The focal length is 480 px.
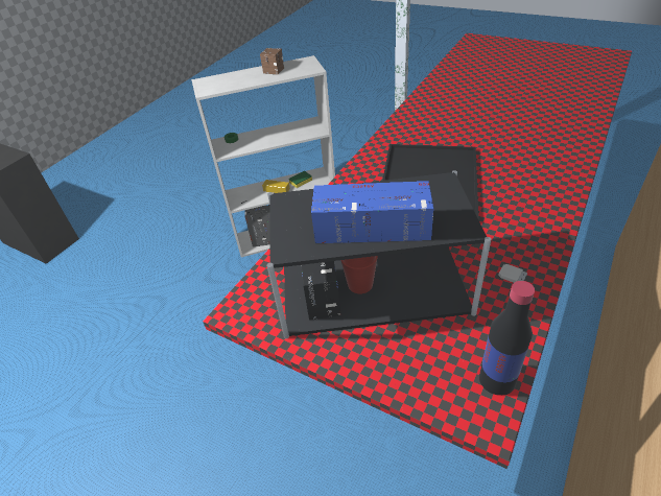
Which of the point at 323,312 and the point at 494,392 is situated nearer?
the point at 494,392

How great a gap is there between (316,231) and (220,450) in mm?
1208

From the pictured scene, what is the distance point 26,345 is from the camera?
2108 millimetres

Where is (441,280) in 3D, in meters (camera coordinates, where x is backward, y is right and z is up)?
(-0.991, 0.226, -0.066)

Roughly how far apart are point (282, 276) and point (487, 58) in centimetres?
125.2

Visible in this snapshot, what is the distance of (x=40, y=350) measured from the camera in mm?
2081

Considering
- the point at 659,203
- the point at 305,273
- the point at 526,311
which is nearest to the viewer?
the point at 526,311

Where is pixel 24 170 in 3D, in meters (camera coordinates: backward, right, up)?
(-2.250, -1.420, 0.359)

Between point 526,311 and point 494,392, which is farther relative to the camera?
point 494,392

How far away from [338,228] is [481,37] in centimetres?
151.6

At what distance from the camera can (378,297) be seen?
972 millimetres

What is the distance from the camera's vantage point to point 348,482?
1.580m

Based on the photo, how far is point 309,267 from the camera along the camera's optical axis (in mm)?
907

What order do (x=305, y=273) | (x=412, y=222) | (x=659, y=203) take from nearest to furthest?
(x=412, y=222) → (x=305, y=273) → (x=659, y=203)

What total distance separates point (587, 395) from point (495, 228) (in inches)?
36.53

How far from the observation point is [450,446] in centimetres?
164.0

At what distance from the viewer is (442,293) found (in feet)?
3.165

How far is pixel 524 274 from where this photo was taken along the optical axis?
3.237 ft

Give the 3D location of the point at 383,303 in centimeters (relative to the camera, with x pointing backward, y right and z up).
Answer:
(-95.9, 10.5, -11.0)

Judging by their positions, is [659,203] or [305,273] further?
[659,203]

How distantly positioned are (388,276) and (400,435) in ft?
2.960

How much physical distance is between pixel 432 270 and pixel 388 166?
1.342 ft

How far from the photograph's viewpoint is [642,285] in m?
1.330
